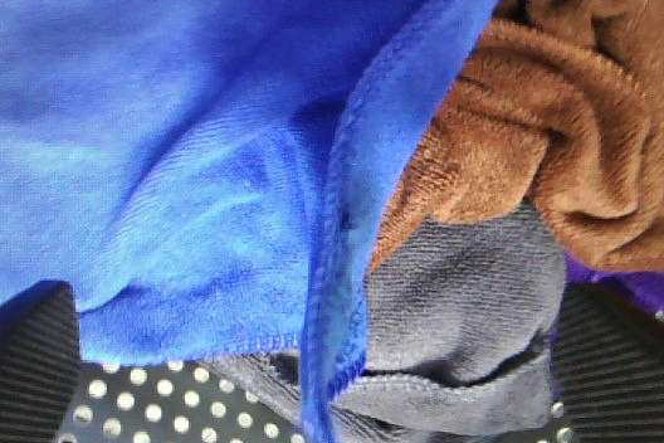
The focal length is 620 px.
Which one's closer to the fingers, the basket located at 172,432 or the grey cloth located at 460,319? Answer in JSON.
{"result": "grey cloth"}

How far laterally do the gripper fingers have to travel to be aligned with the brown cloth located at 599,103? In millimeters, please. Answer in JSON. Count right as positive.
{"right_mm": 78}

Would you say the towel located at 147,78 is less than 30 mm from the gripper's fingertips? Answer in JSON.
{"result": false}

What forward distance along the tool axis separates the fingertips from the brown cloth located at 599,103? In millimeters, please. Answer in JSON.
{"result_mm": 65}

